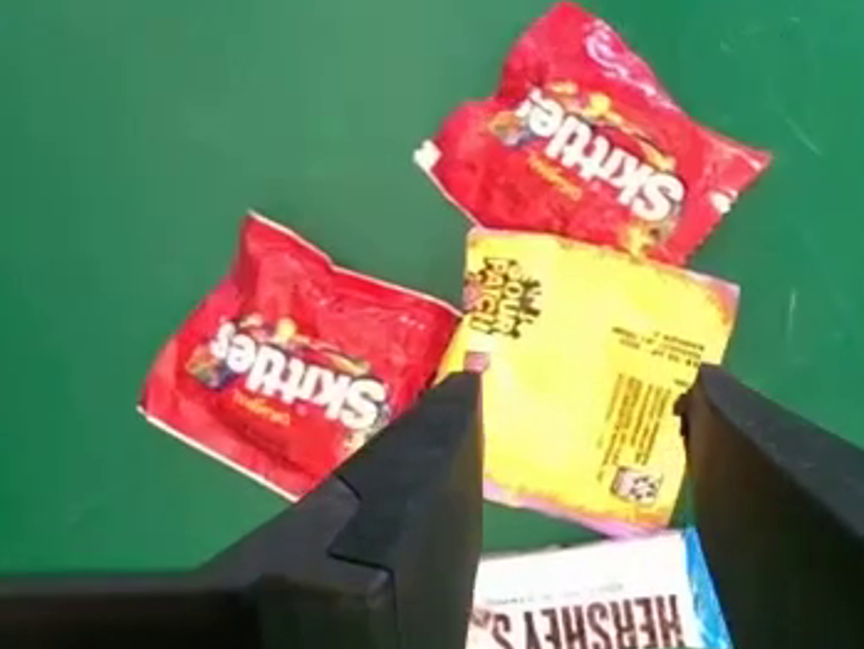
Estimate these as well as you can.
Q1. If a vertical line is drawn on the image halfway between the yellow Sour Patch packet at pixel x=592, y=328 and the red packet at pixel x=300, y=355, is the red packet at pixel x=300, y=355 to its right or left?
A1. left

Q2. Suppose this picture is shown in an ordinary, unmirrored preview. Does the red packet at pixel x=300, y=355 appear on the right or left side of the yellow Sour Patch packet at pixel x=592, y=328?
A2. left

